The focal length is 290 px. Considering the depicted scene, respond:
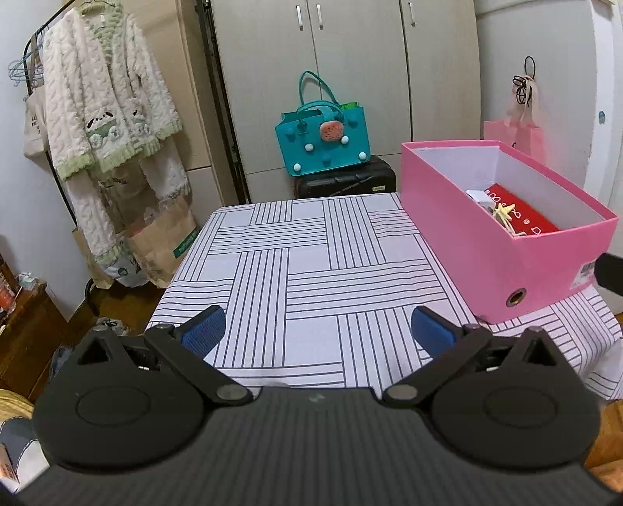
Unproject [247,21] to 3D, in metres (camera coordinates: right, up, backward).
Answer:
(-0.251, 0.833, -0.849)

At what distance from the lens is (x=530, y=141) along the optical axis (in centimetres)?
68.5

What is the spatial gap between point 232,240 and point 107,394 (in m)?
0.429

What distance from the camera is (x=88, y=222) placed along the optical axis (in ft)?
2.563

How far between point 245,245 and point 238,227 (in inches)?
2.68

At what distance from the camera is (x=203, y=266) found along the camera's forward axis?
41.2 cm

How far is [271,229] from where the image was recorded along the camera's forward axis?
481 mm

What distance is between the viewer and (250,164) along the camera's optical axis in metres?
1.171

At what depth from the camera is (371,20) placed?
2.858 ft

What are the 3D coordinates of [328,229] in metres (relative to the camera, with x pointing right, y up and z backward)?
(0.022, 0.018, -0.462)

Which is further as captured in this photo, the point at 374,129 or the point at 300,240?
the point at 374,129

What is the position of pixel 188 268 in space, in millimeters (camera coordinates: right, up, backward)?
(-189, -42, -410)

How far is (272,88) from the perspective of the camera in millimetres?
1009

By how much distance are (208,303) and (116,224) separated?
51.57 inches

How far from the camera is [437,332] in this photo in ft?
0.352

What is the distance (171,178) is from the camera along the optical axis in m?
1.204

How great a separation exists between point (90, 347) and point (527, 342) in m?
0.138

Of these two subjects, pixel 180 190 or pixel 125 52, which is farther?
pixel 180 190

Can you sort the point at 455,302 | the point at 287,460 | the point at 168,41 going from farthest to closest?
the point at 168,41 > the point at 455,302 > the point at 287,460

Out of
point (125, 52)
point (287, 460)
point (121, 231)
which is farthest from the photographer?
point (121, 231)

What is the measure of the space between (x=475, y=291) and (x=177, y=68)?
1.339 meters

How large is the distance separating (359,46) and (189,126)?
0.817 metres

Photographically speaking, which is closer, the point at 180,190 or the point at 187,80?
the point at 187,80
